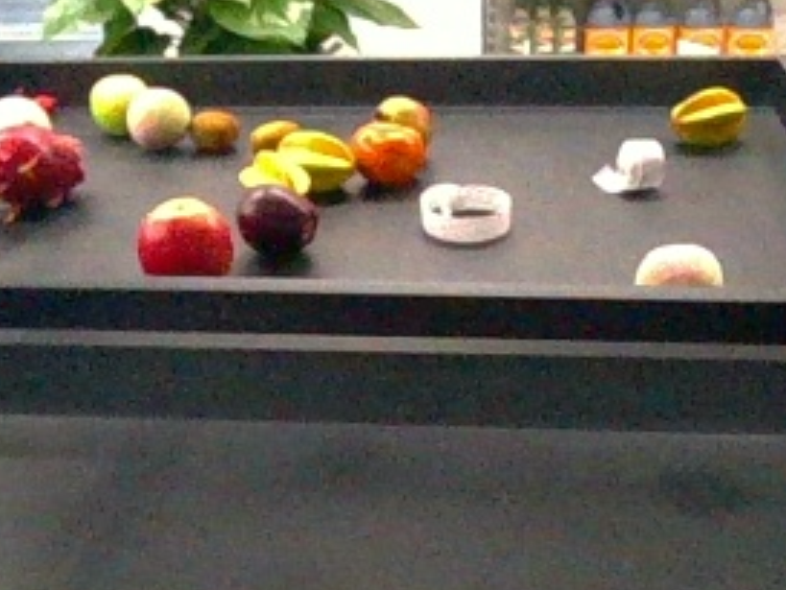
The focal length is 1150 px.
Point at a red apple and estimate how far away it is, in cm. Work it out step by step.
Pixel: (188, 240)
Endpoints: (139, 236), (231, 236)
Size in the image = 231 - 139 = 92 px
Real size ≈ 8.8 cm
Distance from the camera = focal length * real size / size in the image = 1150 * 8.8 / 92 = 110.0 cm
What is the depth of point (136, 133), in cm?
147.2
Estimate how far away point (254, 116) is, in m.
1.586
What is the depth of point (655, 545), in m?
0.788
